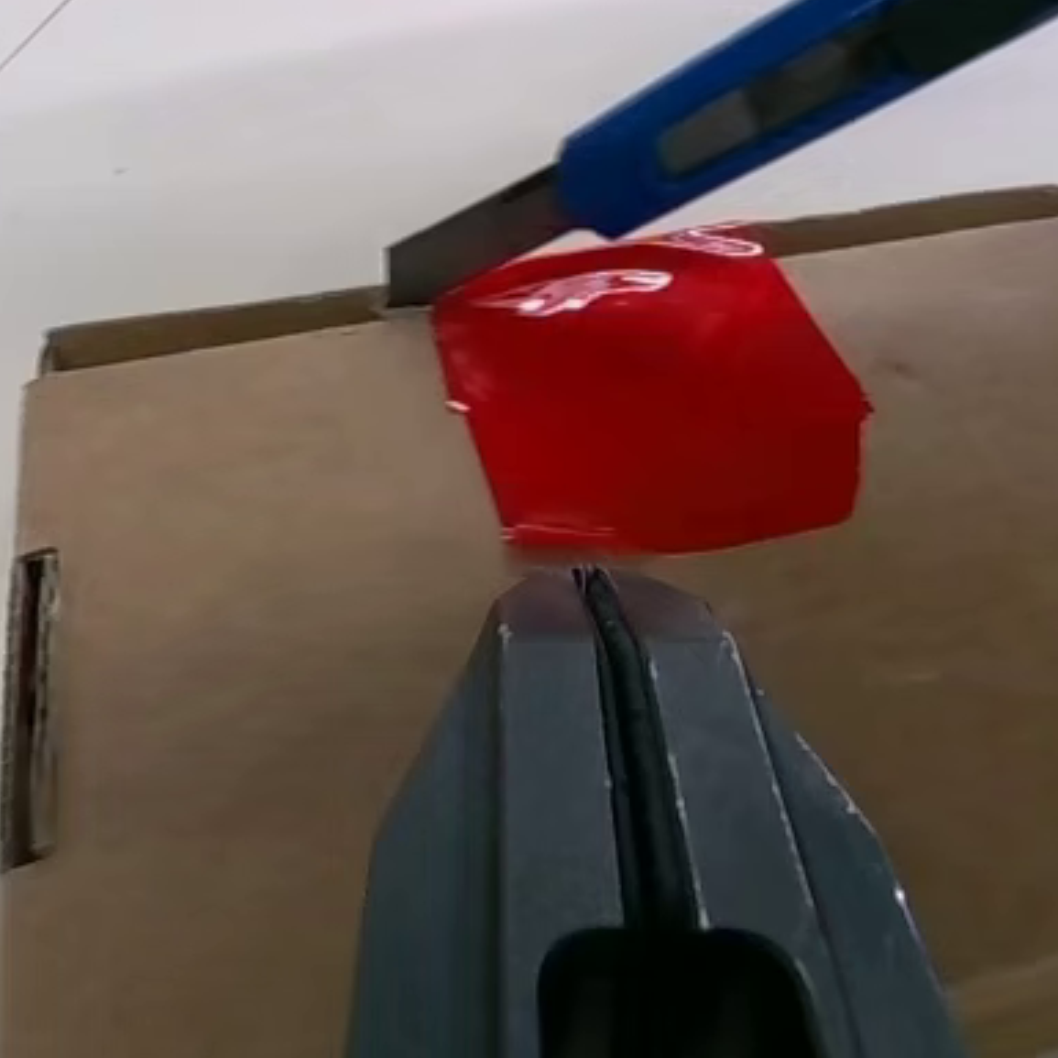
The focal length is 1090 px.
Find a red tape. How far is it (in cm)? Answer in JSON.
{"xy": [652, 394], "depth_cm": 12.6}
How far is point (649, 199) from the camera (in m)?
0.136
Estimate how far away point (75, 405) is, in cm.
12.7
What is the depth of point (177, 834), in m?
0.094
